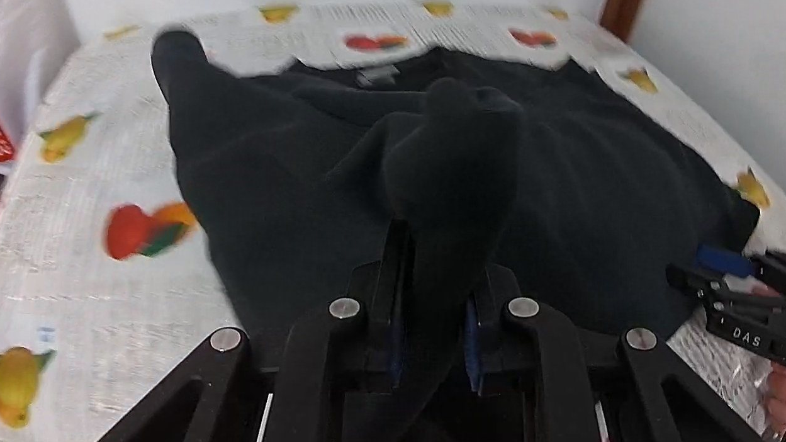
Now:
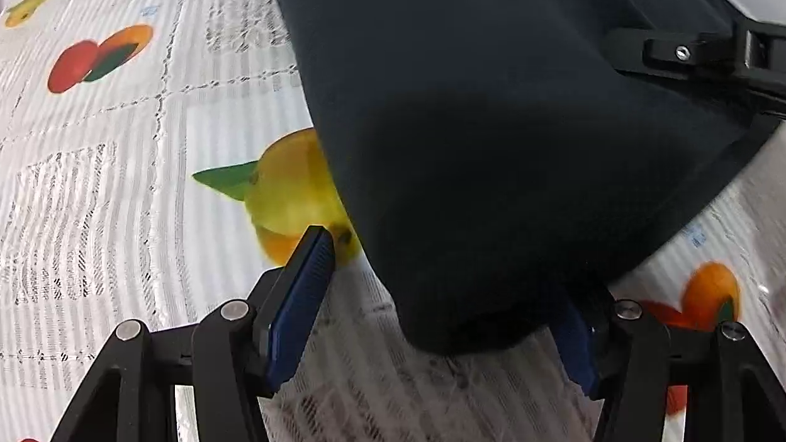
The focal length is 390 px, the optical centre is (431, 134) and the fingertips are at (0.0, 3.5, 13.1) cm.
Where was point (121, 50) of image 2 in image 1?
[172, 228]
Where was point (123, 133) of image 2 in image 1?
[194, 319]
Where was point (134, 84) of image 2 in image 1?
[194, 272]
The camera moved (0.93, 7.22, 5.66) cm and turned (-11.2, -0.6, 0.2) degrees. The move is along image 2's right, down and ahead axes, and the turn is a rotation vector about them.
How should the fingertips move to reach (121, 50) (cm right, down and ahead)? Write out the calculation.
Same point in image 1: (172, 228)
Lens distortion: too large to triangulate
Depth by eye ≈ 17.3 cm
Right of the camera ≈ -18.4 cm
Down from the camera ≈ -5.0 cm
Offset = (right, down, depth) - fingertips = (-18.4, -5.0, 17.3) - (0.0, 3.5, 13.1) = (-18.4, -8.5, 4.2) cm
Is that point where the fingertips would close? no
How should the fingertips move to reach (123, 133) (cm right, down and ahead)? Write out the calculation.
Same point in image 1: (194, 319)
Lens distortion: too large to triangulate
Depth by eye ≈ 14.1 cm
Right of the camera ≈ -14.5 cm
Down from the camera ≈ 0.0 cm
Offset = (right, down, depth) - fingertips = (-14.5, 0.0, 14.1) - (0.0, 3.5, 13.1) = (-14.5, -3.5, 1.0) cm
Is that point where the fingertips would close? no
